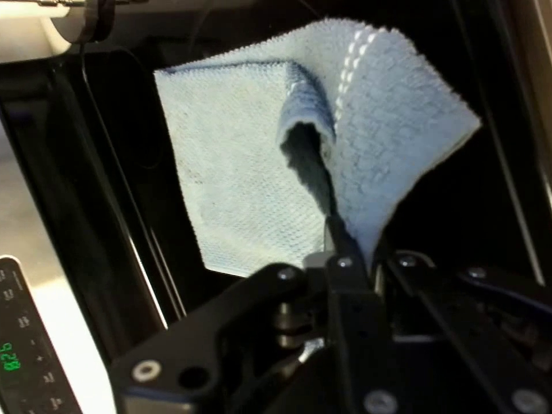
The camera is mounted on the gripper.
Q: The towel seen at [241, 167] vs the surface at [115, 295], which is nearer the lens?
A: the towel seen at [241, 167]
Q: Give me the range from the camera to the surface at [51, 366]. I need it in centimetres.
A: 51.6 centimetres
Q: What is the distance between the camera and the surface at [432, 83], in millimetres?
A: 143 millimetres
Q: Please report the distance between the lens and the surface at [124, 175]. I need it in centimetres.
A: 60.7 centimetres
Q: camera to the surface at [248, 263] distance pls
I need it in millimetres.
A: 393 millimetres
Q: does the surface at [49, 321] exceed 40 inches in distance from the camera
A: no
